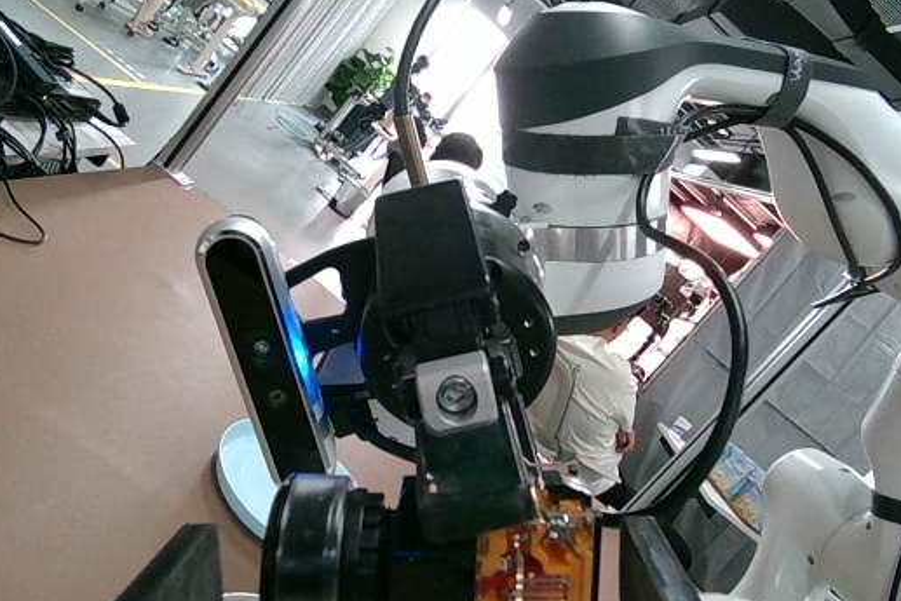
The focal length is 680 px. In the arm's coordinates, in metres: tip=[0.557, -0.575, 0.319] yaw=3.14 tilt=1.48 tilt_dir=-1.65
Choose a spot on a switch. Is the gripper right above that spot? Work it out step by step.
Switch: pixel (532, 586)
Spot straight below the gripper: (424, 534)
Offset right in the picture: about 0.028 m
Offset up in the picture: about -0.002 m
Picture right, in the arm's axes = (cos(yaw), sin(yaw)) = (cos(3.14), sin(3.14)) = (-1.000, 0.002)
Picture up, in the arm's axes = (-sin(yaw), cos(yaw)) = (-0.002, -1.000)
Move = offset right * picture right + offset up * picture up = 0.028 * (-1.000, 0.002) + (-0.002) * (-0.002, -1.000) = (-0.028, 0.002) m
Target = tip + move = (0.557, -0.575) + (-0.028, 0.002) = (0.529, -0.573) m
Length of the move = sqrt((-0.028)^2 + 0.002^2) = 0.028 m
Lined up (within 0.02 m)? 0.028 >= 0.02, so no
